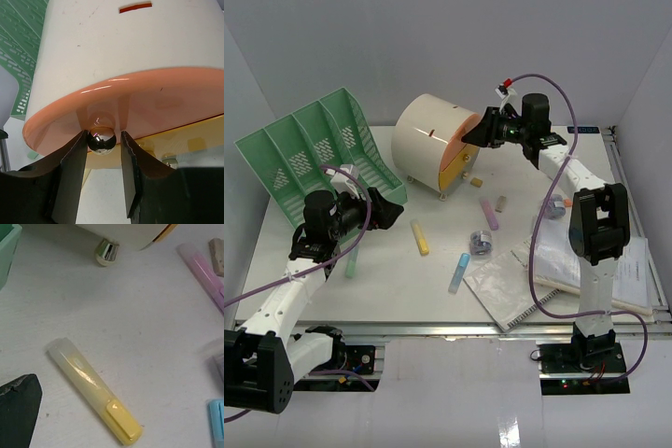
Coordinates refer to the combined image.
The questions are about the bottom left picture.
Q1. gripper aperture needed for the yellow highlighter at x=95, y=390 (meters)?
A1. approx. 0.023 meters

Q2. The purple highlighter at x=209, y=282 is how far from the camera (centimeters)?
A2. approx. 44.3 centimeters

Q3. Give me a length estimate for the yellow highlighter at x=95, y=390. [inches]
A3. approx. 4.7 inches

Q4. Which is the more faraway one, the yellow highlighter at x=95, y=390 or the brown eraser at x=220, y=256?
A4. the brown eraser

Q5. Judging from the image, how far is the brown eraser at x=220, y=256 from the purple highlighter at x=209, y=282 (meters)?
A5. approx. 0.056 meters

